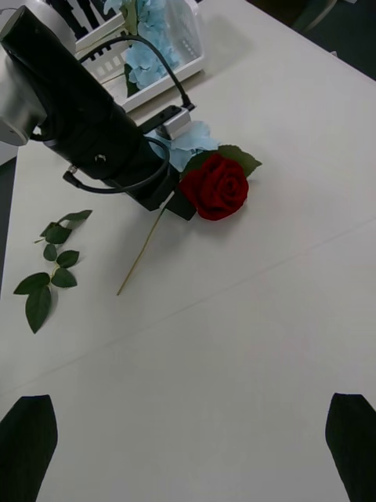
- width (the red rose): 8.0 centimetres.
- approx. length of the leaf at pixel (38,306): 7.2 centimetres.
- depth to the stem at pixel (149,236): 48.9 centimetres.
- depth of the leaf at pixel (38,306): 49.0 centimetres.
